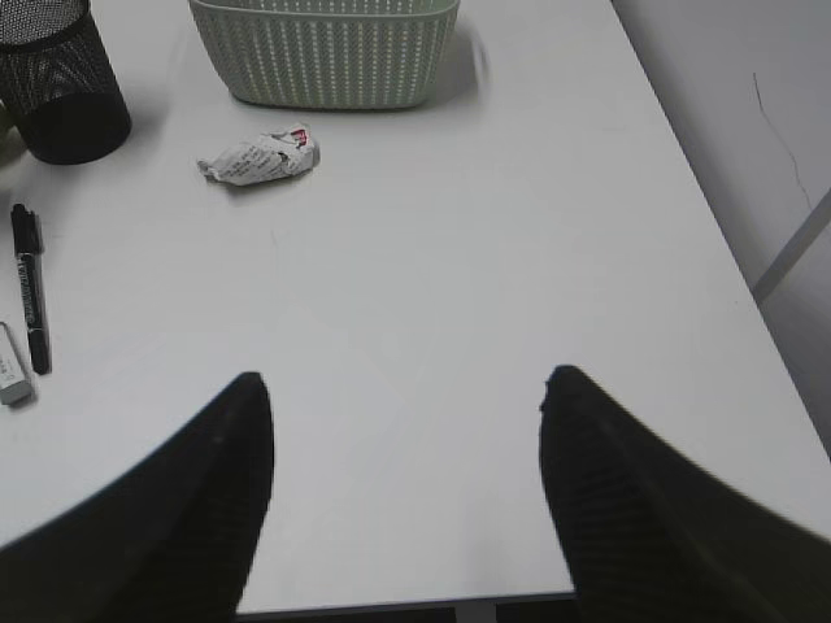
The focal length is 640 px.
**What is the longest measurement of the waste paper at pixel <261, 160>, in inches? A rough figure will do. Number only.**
3

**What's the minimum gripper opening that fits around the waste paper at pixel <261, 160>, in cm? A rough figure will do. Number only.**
3

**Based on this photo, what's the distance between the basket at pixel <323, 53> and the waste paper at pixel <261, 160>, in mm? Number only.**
92

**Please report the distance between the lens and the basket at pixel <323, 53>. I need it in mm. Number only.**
464

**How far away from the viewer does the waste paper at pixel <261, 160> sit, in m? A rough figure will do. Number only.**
0.45

